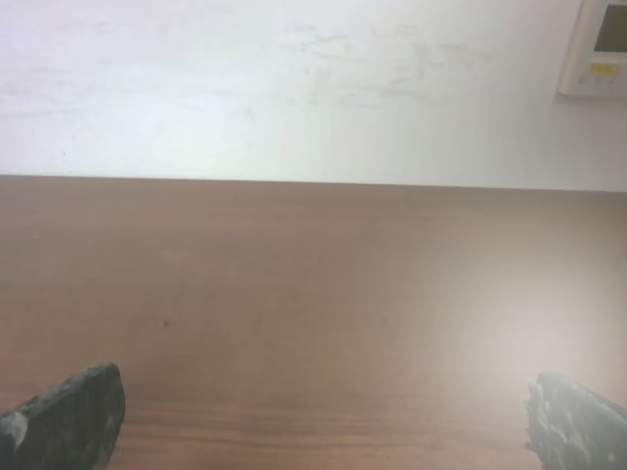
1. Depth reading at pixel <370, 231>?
Approximately 504 mm.
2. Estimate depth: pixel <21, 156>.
Approximately 618 mm.
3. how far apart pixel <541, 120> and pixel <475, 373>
Approximately 424 mm.
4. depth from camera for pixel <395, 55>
Approximately 541 mm.
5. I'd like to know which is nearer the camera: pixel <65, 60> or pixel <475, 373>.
Pixel <475, 373>.
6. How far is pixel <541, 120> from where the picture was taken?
Approximately 580 mm.
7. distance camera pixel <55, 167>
Approximately 625 mm.
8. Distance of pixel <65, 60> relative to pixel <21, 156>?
Approximately 163 mm.
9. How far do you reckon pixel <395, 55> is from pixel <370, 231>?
Approximately 234 mm.
